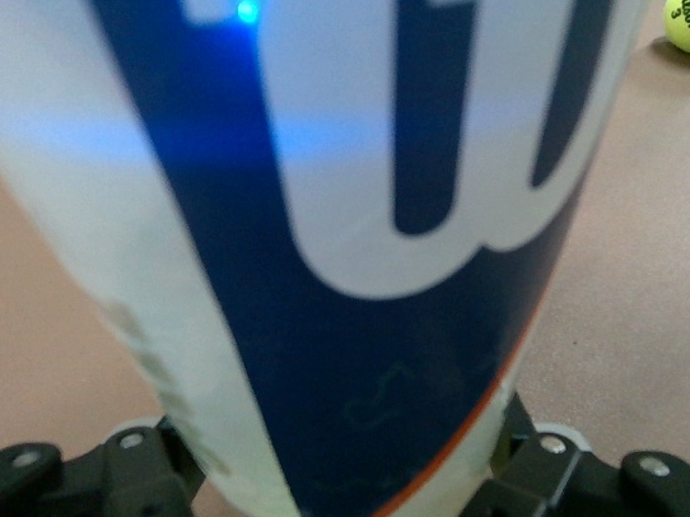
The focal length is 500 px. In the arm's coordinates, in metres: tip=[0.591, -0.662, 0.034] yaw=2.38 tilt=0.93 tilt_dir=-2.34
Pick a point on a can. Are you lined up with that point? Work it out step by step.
Can: pixel (360, 161)
Going straight down, the gripper lands at: (362, 453)
Error right in the image ≈ 0.006 m
Error up in the image ≈ -0.016 m, after correcting for the viewing angle (in raw pixels, the point is above the landing spot)
Image right, in the arm's axes = (cos(yaw), sin(yaw)) = (cos(2.38), sin(2.38)) = (-0.724, 0.690)
Image up, in the arm's axes = (-sin(yaw), cos(yaw)) = (-0.690, -0.724)
Move = error right × image right + error up × image up = 0.006 × (-0.724, 0.690) + (-0.016) × (-0.690, -0.724) = (0.007, 0.016) m
Goal = tip + move = (0.591, -0.662) + (0.007, 0.016) = (0.598, -0.646) m
Length of the move = √(0.007² + 0.016²) = 0.017 m
Lined up (within 0.02 m)? 0.017 < 0.02, so yes
